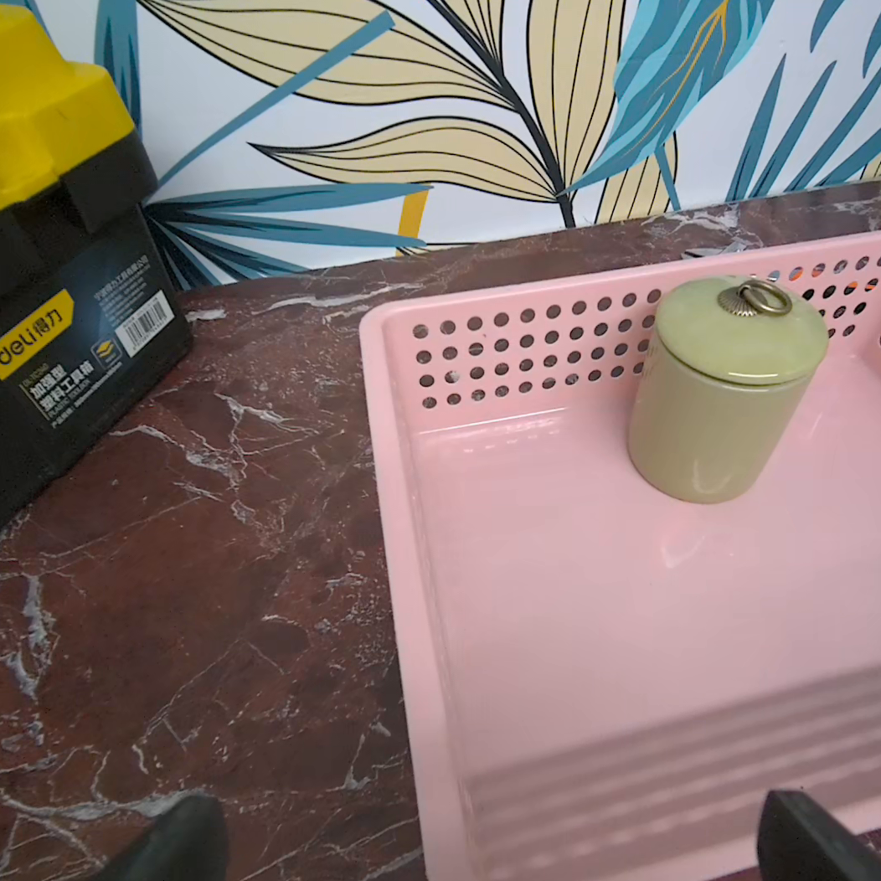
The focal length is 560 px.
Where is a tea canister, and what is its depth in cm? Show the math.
Location: (739, 340)
Opposite edges: (649, 351), (786, 424)
Apparent span = sqrt((786 - 649)^2 + (424 - 351)^2) = 155 px
Real span: about 7.3 cm
Distance = focal length * real span / apparent span = 560 * 7.3 / 155 = 26.4 cm
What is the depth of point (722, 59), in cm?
47.2
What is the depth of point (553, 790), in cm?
23.1
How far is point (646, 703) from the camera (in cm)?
25.1
